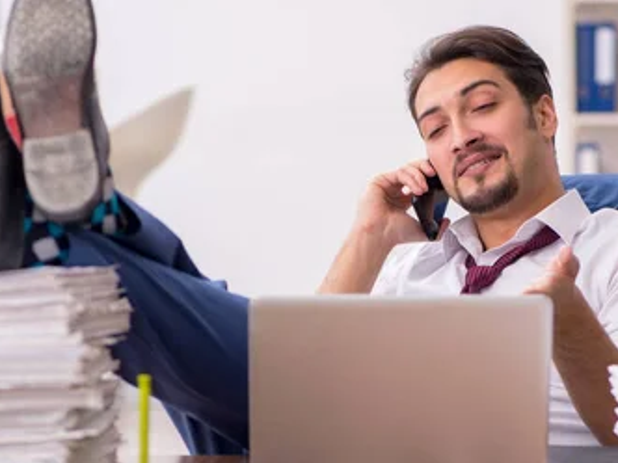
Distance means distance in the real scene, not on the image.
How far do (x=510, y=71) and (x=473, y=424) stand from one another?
1047 millimetres

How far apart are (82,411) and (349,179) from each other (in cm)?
410

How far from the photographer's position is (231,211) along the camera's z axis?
220 inches

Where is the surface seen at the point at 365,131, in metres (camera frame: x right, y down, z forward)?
(0.20, -0.35, 5.58)

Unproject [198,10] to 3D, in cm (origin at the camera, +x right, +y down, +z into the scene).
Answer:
(-39, -77, 557)

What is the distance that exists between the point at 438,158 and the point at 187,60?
3162mm

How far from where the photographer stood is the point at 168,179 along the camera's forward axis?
18.3 feet

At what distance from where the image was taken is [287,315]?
1.60 m

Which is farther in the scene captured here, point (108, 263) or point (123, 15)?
point (123, 15)

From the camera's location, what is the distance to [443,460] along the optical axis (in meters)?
1.63

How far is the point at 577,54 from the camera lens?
17.2 ft

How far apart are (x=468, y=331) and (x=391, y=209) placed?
44.4 inches

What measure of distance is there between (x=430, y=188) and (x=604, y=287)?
1.46 feet

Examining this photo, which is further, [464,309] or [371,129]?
[371,129]

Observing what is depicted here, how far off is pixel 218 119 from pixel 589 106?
1296mm

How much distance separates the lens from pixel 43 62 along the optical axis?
5.04 feet

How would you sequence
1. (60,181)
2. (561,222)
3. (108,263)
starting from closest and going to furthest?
(60,181), (108,263), (561,222)

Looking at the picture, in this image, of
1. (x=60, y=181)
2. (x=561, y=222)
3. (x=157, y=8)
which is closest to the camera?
(x=60, y=181)

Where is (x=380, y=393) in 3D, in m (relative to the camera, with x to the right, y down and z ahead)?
(0.07, 0.16, 1.60)

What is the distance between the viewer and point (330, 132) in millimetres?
5595

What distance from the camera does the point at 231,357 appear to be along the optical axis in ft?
6.72

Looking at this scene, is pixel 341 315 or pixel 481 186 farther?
pixel 481 186

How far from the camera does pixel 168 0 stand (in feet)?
18.2
